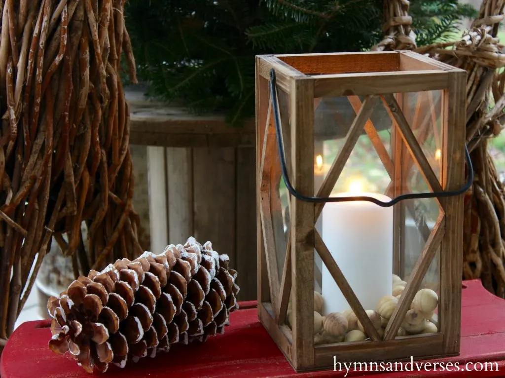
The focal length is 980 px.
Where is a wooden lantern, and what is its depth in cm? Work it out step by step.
Position in the image: (409, 165)
Endpoints: (356, 359), (361, 54)
Span in the image = sqrt((361 - 356)^2 + (359 - 54)^2) = 305 px
Actual span ≈ 30.8 cm
Depth = focal length * actual span / span in the image = 980 * 30.8 / 305 = 99.0 cm
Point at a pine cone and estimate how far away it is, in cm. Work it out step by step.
Position in the image: (144, 306)
Endpoints: (49, 342), (235, 275)
Span in the image = sqrt((235 - 49)^2 + (342 - 275)^2) = 198 px
Actual span ≈ 20.0 cm
Depth = focal length * actual span / span in the image = 980 * 20.0 / 198 = 99.0 cm
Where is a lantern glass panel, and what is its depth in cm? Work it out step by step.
Position in the image: (375, 180)
Endpoints: (369, 337), (378, 99)
Span in the image = sqrt((378 - 369)^2 + (337 - 99)^2) = 238 px
Actual span ≈ 24.4 cm
Depth = focal length * actual span / span in the image = 980 * 24.4 / 238 = 100.5 cm
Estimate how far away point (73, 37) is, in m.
1.110
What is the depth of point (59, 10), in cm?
108.8
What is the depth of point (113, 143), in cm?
119.4
